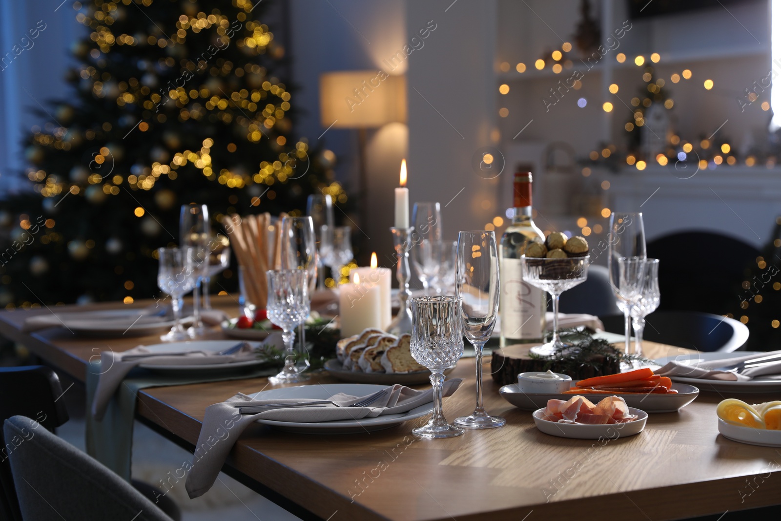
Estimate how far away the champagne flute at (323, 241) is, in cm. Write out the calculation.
Opposite edges: (316, 194), (324, 288)
Physical size ≈ 26.1 cm
Apparent size = √((324 - 316)² + (288 - 194)²) = 94 px
Focal length ≈ 760 px
Distance = focal length × physical size / apparent size = 760 × 26.1 / 94 = 211.0 cm
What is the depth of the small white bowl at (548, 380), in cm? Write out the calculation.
Opposite edges: (518, 382), (571, 382)
Physical size ≈ 7.4 cm
Apparent size = 571 - 518 = 53 px
Distance = focal length × physical size / apparent size = 760 × 7.4 / 53 = 106.1 cm
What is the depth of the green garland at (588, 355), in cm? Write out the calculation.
Opposite edges: (529, 354), (635, 359)
Physical size ≈ 16.2 cm
Apparent size = √((635 - 529)² + (359 - 354)²) = 106 px
Distance = focal length × physical size / apparent size = 760 × 16.2 / 106 = 116.2 cm
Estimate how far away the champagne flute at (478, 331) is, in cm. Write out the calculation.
Opposite edges: (480, 231), (478, 428)
Physical size ≈ 26.0 cm
Apparent size = √((480 - 478)² + (428 - 231)²) = 197 px
Distance = focal length × physical size / apparent size = 760 × 26.0 / 197 = 100.3 cm
